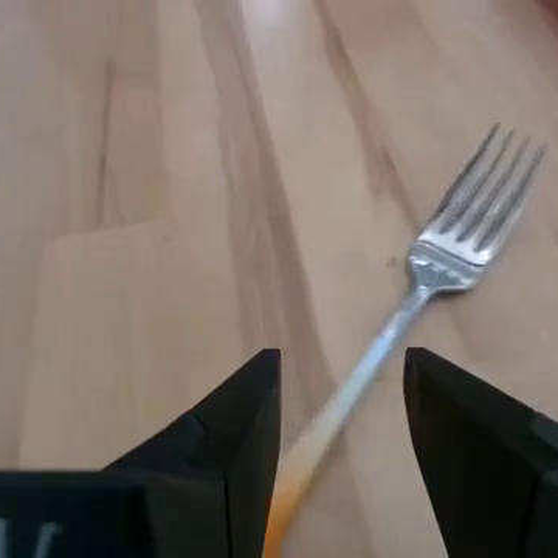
Prompt: How far must the end effector travel sideways and vertically to aim directly at the fork located at <456, 245>? (in centimetres) Roughly is fine.
Response: 5 cm right / 0 cm up

Prompt: How far must I push the gripper forward so the fingertips line up with the fork located at <456, 245>? (in centimetres) Roughly is fine.
Response: approximately 8 cm

